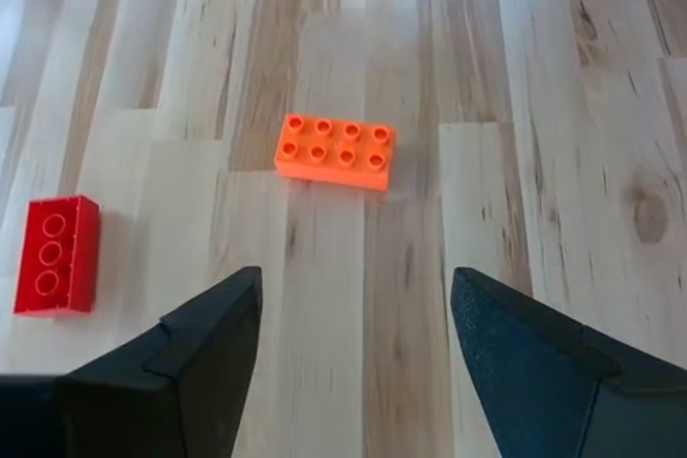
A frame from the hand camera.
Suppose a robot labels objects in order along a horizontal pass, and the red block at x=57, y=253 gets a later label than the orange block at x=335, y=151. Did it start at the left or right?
right

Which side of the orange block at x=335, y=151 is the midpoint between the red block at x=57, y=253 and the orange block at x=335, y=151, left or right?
left

